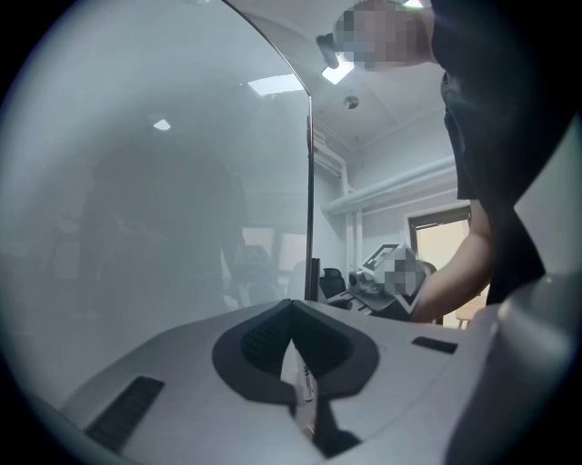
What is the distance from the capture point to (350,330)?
2.29 inches

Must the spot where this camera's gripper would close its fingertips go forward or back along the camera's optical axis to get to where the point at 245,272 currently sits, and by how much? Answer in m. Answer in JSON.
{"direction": "forward", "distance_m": 0.044}

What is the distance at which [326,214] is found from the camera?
2258 millimetres

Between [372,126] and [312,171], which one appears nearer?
[312,171]

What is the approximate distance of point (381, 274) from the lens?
134 mm

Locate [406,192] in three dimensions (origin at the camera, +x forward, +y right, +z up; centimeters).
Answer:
(132.7, 138.4, 48.4)

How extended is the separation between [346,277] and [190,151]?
2299 mm

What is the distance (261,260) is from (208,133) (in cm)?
16.2

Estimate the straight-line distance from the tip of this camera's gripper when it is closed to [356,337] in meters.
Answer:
0.063

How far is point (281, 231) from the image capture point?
21.2 cm

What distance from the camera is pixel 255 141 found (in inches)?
6.71

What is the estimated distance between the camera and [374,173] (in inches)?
70.94

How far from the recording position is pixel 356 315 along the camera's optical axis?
0.073 meters

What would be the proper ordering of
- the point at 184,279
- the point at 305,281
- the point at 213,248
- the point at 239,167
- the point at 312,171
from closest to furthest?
the point at 184,279 → the point at 213,248 → the point at 239,167 → the point at 305,281 → the point at 312,171

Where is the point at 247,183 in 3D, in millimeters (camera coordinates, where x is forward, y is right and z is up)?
(160, -54, 62)

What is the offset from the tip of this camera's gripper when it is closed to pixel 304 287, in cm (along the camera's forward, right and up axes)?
(15.0, 1.7, -5.4)

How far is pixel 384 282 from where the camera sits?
0.416ft

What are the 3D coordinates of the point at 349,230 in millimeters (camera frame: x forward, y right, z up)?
(2076, 921, 48)

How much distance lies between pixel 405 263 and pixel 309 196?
22.3 centimetres

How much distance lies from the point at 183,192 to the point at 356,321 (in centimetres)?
16.2

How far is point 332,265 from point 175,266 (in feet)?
7.256

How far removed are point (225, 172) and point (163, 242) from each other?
0.305 ft

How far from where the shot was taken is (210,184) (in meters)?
0.122

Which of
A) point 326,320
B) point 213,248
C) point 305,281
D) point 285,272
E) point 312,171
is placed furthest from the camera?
point 312,171

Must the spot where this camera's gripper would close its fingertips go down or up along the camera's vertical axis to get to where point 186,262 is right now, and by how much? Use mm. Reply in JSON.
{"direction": "up", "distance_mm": 27}

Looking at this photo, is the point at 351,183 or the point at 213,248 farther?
the point at 351,183

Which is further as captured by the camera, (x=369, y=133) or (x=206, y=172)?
(x=369, y=133)
